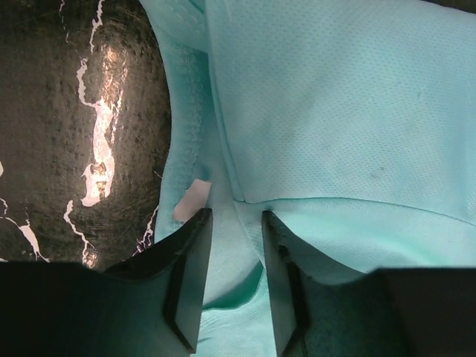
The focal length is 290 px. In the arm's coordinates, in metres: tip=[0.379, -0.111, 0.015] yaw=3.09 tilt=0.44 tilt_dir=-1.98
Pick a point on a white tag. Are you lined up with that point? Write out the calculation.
White tag: pixel (195, 196)
Spot straight below the gripper: (235, 218)
Gap right in the image ≈ -0.020 m
Gap up in the image ≈ 0.012 m
Image right, in the arm's axes = (cos(yaw), sin(yaw)) = (cos(3.09), sin(3.09)) = (-0.999, 0.052)
Image up, in the arm's axes = (-sin(yaw), cos(yaw)) = (-0.052, -0.999)
Move = gap right · image right + gap up · image up = -0.020 · (-0.999, 0.052) + 0.012 · (-0.052, -0.999) = (0.019, -0.013) m
Goal = tip + move = (0.379, -0.111) + (0.019, -0.013) = (0.398, -0.124) m
Distance to move = √(0.019² + (-0.013)²) = 0.023 m
Lined up (within 0.02 m)? 0.023 ≥ 0.02, so no
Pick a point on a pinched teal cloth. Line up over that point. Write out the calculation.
Pinched teal cloth: pixel (324, 113)
Spot straight below the gripper: (235, 218)
Gap right in the image ≈ 0.036 m
Gap up in the image ≈ 0.056 m
Image right, in the arm's axes = (cos(yaw), sin(yaw)) = (cos(3.09), sin(3.09)) = (-0.999, 0.052)
Image up, in the arm's axes = (-sin(yaw), cos(yaw)) = (-0.052, -0.999)
Move = gap right · image right + gap up · image up = 0.036 · (-0.999, 0.052) + 0.056 · (-0.052, -0.999) = (-0.039, -0.054) m
Goal = tip + move = (0.379, -0.111) + (-0.039, -0.054) = (0.340, -0.165) m
Distance to move = √((-0.039)² + (-0.054)²) = 0.067 m
Lined up before moving (within 0.02 m)? 0.067 ≥ 0.02, so no
